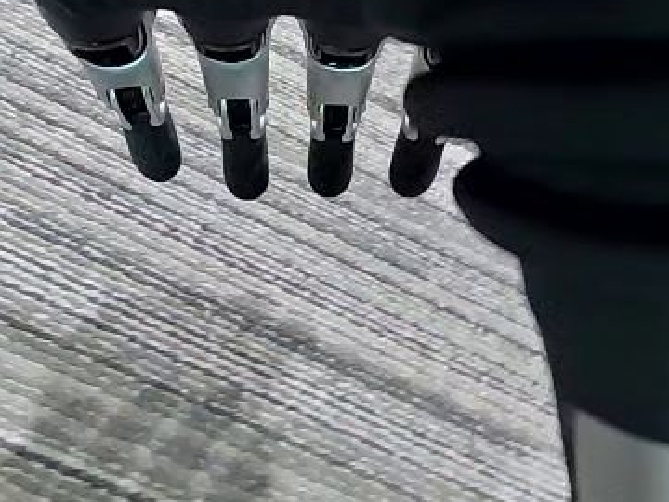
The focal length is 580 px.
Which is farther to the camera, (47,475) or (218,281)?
(218,281)

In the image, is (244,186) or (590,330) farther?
(244,186)

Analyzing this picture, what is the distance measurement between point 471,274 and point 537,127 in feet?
0.91

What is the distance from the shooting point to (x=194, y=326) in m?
0.24

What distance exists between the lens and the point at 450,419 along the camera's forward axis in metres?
0.27

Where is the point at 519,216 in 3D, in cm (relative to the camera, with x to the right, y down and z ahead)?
(1.9, -0.3, 6.4)

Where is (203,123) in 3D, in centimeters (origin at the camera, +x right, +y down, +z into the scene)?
(-7.0, -6.7, 31.1)

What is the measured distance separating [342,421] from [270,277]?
7.4 cm

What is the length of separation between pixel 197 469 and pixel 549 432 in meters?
0.18

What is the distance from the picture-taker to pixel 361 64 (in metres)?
0.14

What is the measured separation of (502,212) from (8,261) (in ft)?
0.72

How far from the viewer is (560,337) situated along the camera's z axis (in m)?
0.07

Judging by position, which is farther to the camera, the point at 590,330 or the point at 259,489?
the point at 259,489

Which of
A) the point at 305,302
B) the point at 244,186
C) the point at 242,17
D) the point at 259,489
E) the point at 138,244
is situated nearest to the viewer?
the point at 242,17

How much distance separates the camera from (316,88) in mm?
153

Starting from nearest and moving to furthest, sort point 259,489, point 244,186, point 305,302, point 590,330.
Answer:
point 590,330 → point 244,186 → point 259,489 → point 305,302

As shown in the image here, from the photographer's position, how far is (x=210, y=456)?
21.8 centimetres

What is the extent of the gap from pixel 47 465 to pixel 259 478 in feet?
0.26

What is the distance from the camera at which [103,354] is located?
22.1cm

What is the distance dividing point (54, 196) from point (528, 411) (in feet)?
0.81

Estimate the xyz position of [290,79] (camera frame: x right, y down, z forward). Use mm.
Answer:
(-27, -102, 357)

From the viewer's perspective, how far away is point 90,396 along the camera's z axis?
0.21 metres

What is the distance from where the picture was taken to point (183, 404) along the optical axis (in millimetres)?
224
